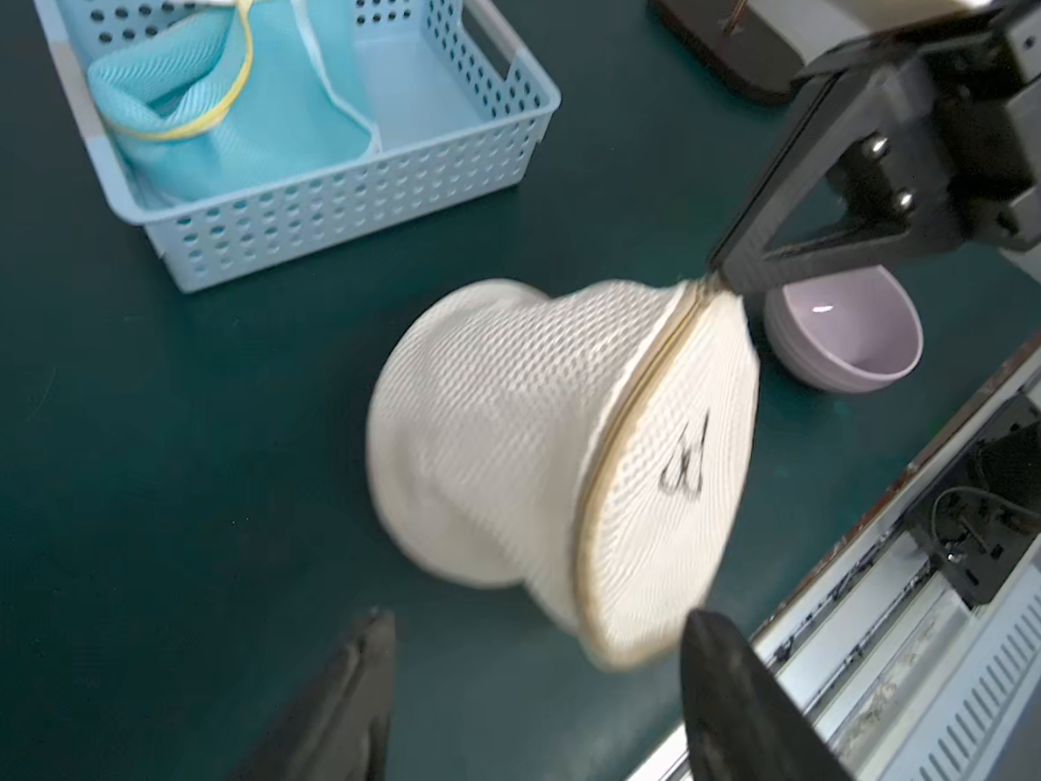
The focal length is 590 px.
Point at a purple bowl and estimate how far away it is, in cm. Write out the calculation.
Location: (843, 327)
Edge pixels: (773, 349), (919, 318)
Span in pixels = √((919 − 773)² + (349 − 318)²) = 149 px
Physical span ≈ 11.7 cm
Depth = focal length × physical span ÷ span in pixels = 590 × 11.7 ÷ 149 = 46.3 cm
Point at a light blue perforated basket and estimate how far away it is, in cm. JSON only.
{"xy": [463, 94], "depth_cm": 53.0}
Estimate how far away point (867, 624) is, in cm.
38.4
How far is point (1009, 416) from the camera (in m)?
0.50
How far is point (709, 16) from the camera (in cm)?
68.3
